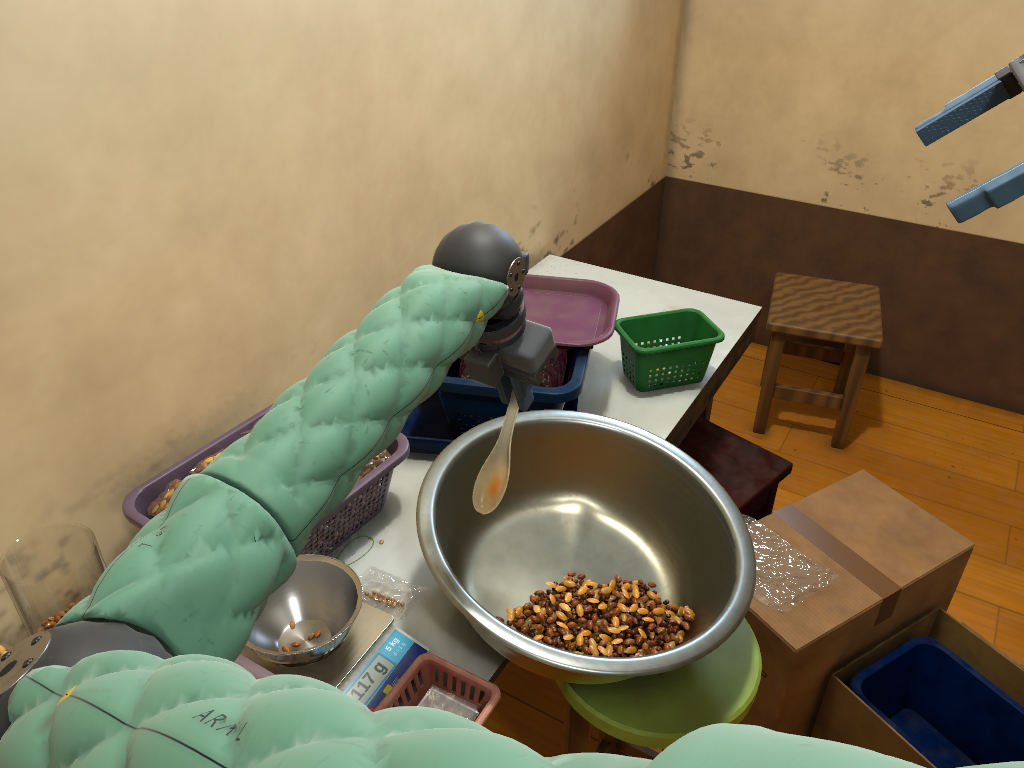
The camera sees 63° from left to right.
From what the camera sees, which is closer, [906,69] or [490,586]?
[490,586]

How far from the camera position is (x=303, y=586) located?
3.354 feet

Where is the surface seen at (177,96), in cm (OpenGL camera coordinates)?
(-41.2, 35.4, -102.5)

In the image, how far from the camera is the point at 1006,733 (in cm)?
139.0

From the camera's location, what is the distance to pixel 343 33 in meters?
1.238

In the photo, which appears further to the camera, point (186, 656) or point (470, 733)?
point (186, 656)

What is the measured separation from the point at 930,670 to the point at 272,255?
52.70 inches

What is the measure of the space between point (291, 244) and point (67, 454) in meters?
0.439

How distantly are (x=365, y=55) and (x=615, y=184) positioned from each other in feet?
3.719

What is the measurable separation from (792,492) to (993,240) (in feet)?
2.916

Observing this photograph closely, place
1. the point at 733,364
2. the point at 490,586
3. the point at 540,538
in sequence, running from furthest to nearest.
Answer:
the point at 733,364
the point at 540,538
the point at 490,586

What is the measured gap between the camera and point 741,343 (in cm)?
172.3

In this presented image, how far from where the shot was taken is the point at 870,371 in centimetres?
259.0

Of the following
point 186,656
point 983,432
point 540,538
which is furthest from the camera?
point 983,432

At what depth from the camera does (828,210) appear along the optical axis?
2424 millimetres

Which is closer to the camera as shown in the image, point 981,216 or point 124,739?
point 124,739

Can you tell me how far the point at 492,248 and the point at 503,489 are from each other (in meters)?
0.330

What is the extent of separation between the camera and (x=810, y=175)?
2.404 meters

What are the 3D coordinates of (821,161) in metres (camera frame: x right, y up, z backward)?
(0.882, 0.634, -2.369)

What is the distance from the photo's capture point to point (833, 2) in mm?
2166

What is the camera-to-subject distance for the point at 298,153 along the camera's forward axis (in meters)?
1.229

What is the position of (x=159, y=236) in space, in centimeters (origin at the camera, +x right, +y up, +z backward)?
(-45.0, 18.8, -106.0)

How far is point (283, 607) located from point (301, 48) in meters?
0.765
